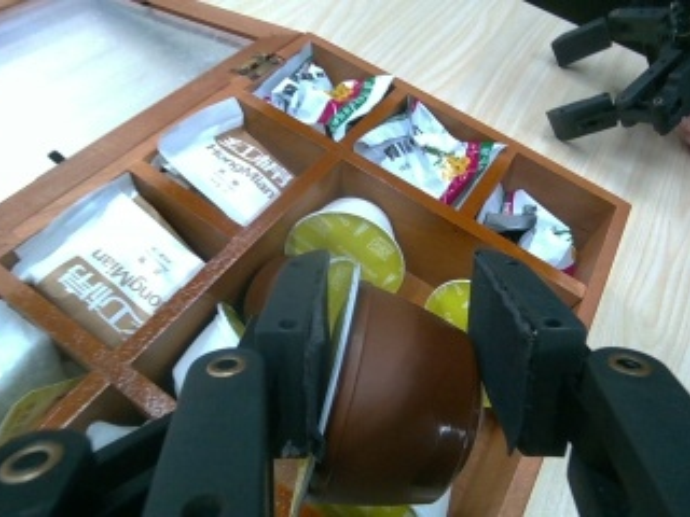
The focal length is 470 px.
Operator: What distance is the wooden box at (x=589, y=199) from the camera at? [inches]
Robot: about 8.8 inches
